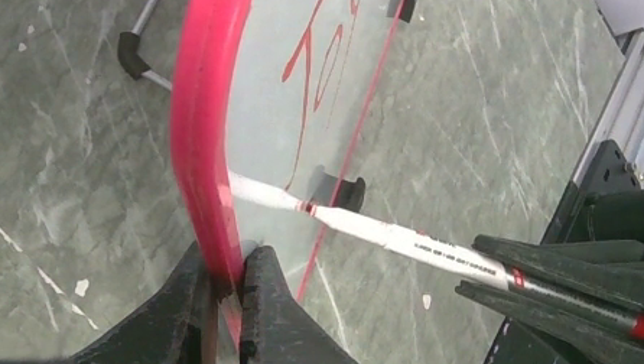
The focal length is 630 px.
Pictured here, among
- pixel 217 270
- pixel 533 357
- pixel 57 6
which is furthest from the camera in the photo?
pixel 533 357

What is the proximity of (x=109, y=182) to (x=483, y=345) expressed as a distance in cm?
30.3

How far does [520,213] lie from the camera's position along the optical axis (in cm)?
53.0

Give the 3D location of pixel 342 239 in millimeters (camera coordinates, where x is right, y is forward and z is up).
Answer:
(12, 400, -36)

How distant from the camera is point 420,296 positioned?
43.7 centimetres

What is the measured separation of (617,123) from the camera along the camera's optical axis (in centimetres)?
66.6

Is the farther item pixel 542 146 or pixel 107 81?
pixel 542 146

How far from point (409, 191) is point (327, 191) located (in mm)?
80

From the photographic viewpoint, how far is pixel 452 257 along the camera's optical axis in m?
0.221

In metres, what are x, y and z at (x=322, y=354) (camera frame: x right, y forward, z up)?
(0.000, 0.082, -0.023)

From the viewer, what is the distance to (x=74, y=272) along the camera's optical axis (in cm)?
28.6

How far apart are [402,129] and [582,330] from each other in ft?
0.858

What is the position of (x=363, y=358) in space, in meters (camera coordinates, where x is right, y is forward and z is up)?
(0.025, 0.393, -0.110)

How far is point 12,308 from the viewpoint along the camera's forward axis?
0.265 m

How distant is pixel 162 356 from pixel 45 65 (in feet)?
0.830

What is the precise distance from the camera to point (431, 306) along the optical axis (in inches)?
17.35

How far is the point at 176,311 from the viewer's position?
0.096 metres

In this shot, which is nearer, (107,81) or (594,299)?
(594,299)

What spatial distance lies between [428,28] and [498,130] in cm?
10.7

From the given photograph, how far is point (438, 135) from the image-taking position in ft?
1.577

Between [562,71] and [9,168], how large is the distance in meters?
0.514

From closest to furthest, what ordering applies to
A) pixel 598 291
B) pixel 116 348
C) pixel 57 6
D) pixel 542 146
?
pixel 116 348 → pixel 598 291 → pixel 57 6 → pixel 542 146

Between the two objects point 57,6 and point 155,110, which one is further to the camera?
point 155,110
